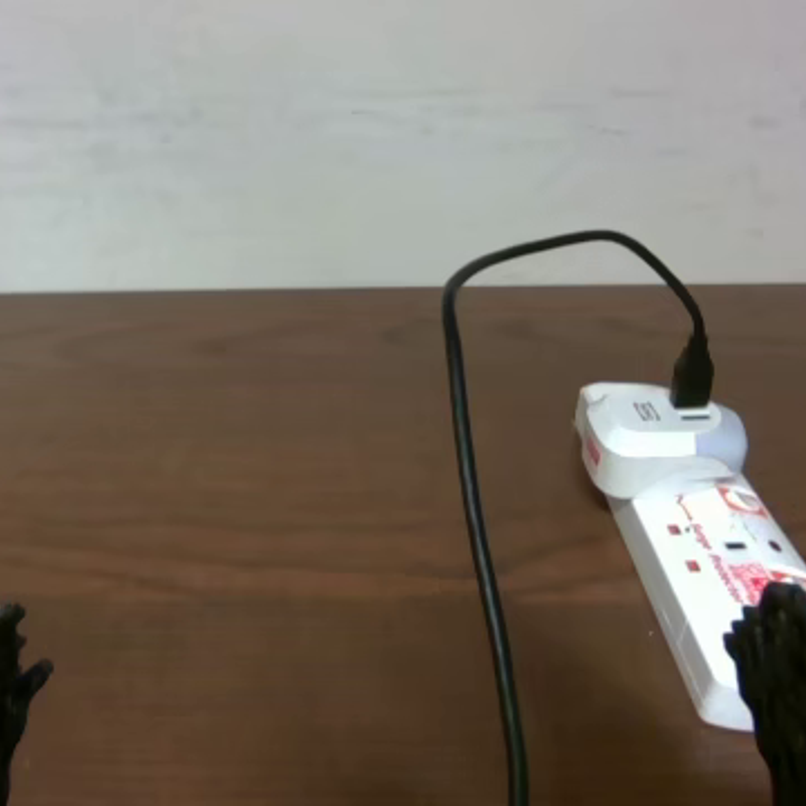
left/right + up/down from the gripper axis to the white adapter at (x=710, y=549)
14.5 centimeters right, 11.2 centimeters down
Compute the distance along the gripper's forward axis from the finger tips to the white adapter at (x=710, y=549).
around 17.9 centimeters
